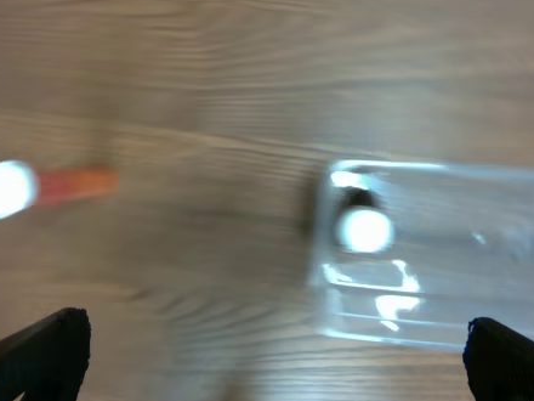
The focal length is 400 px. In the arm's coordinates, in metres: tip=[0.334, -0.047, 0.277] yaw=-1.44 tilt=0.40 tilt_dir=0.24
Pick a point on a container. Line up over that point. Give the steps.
Container: pixel (521, 247)
Where the gripper would land: (288, 210)
Error right in the picture ≈ 0.219 m
Error up in the picture ≈ -0.032 m
Picture right, in the arm's axes = (cos(yaw), sin(yaw)) = (cos(-1.44), sin(-1.44)) = (0.130, -0.991)
Picture up, in the arm's axes = (-sin(yaw), cos(yaw)) = (0.991, 0.130)
Move = error right × picture right + error up × picture up = 0.219 × (0.130, -0.991) + (-0.032) × (0.991, 0.130) = (-0.003, -0.221) m
New position = tip + move = (0.334, -0.047) + (-0.003, -0.221) = (0.331, -0.268) m
Distance to move = √((-0.003)² + (-0.221)²) = 0.221 m
Lined up to begin with (within 0.02 m)? 0.221 ≥ 0.02, so no
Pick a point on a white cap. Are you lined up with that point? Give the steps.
White cap: pixel (3, 186)
Where the gripper would land: (288, 210)
Error right in the picture ≈ -0.186 m
Error up in the picture ≈ 0.027 m
Picture right, in the arm's axes = (cos(yaw), sin(yaw)) = (cos(-1.44), sin(-1.44)) = (0.130, -0.991)
Picture up, in the arm's axes = (-sin(yaw), cos(yaw)) = (0.991, 0.130)
Move = error right × picture right + error up × picture up = -0.186 × (0.130, -0.991) + 0.027 × (0.991, 0.130) = (0.003, 0.188) m
New position = tip + move = (0.334, -0.047) + (0.003, 0.188) = (0.337, 0.141) m
Distance to move = √(0.003² + 0.188²) = 0.188 m
Lined up (within 0.02 m)? 0.188 ≥ 0.02, so no
